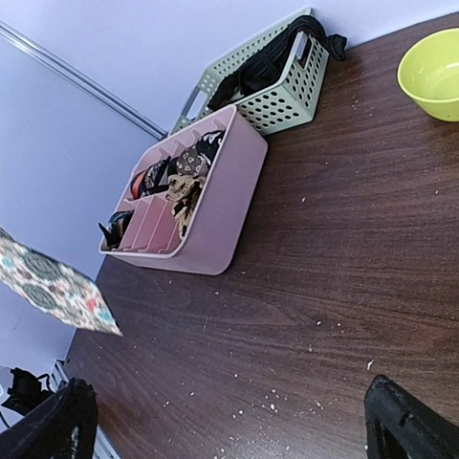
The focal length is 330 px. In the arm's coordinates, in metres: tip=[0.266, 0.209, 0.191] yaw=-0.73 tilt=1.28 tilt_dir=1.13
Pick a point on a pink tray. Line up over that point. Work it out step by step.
Pink tray: pixel (219, 220)
Where the gripper would land: (400, 418)
Gap right in the picture ~ -0.131 m
Gap up in the picture ~ 0.253 m
Picture right, in the arm's axes = (cos(yaw), sin(yaw)) = (cos(-0.73), sin(-0.73)) = (0.745, -0.667)
Picture up, in the arm's axes = (-sin(yaw), cos(yaw)) = (0.667, 0.745)
Move = gap right * picture right + gap up * picture up = -0.131 * (0.745, -0.667) + 0.253 * (0.667, 0.745) = (0.071, 0.276) m
New position = tip + move = (0.266, 0.209) + (0.071, 0.276) = (0.337, 0.485) m
Length of the move = sqrt(0.071**2 + 0.276**2) = 0.285 m
Lined up before the move (within 0.02 m)? 0.285 >= 0.02, so no
